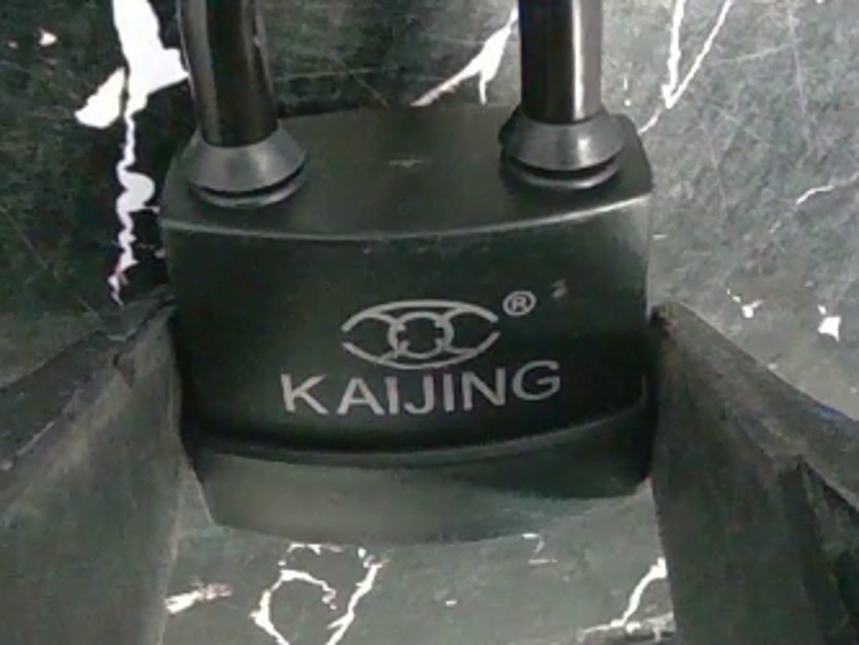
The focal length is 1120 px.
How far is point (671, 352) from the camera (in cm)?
13.0
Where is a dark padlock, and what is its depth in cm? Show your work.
Position in the image: (406, 243)
Edge pixels: (179, 157), (643, 157)
Apparent span = 643 - 179 = 464 px
Actual span ≈ 5.2 cm
Depth = focal length · actual span / apparent span = 1120 · 5.2 / 464 = 12.6 cm
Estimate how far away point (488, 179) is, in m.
0.124
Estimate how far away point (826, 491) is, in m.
0.083
